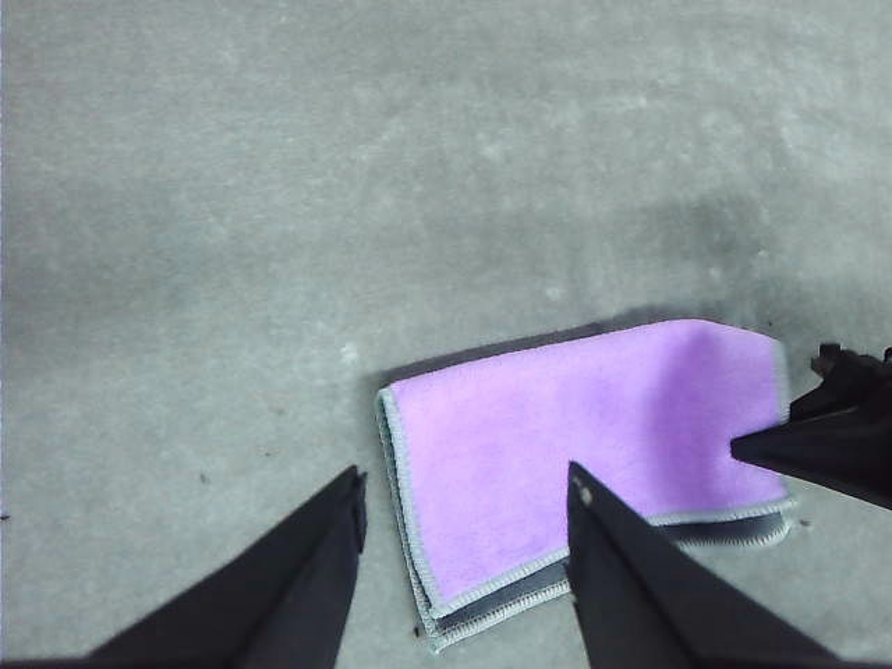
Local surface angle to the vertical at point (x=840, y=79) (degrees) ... 90
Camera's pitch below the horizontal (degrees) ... 66
